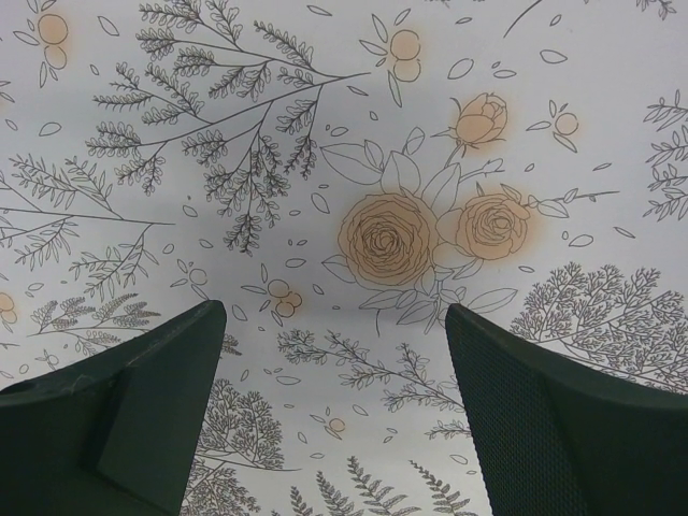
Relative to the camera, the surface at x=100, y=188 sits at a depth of 182 millimetres.
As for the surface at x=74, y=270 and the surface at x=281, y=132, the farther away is the surface at x=74, y=270.
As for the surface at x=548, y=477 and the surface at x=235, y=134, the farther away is the surface at x=235, y=134.
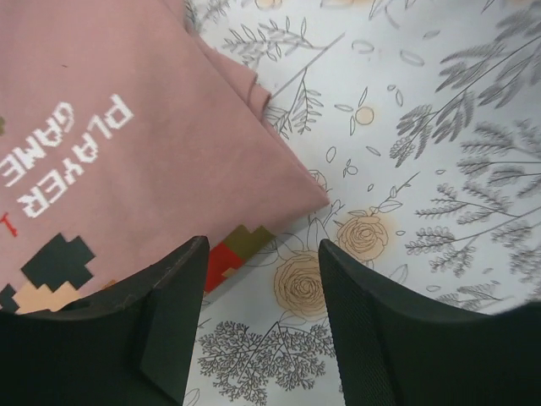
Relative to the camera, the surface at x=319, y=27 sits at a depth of 165 millimetres.
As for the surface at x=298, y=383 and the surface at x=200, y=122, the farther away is the surface at x=298, y=383.
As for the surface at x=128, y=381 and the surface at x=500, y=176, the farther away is the surface at x=500, y=176.
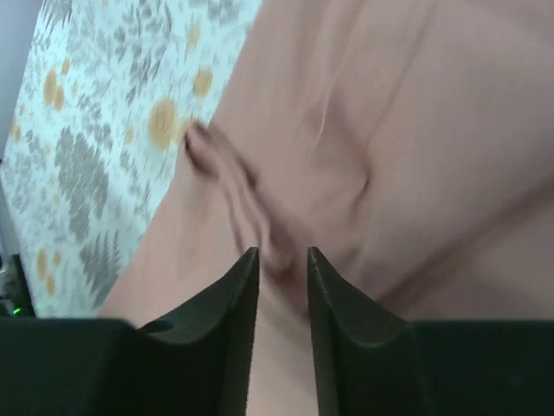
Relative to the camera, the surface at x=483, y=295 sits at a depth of 133 millimetres.
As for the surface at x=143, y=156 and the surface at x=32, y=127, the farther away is the surface at x=32, y=127.
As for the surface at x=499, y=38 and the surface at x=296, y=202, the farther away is the surface at x=296, y=202.
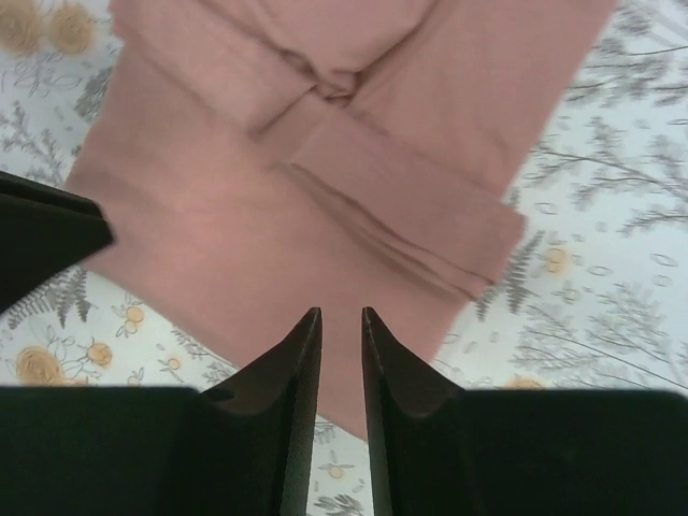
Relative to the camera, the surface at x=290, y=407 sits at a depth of 79 millimetres.
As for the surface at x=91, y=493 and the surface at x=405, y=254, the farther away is the surface at x=405, y=254.
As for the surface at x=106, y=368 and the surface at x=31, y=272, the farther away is the surface at x=106, y=368.
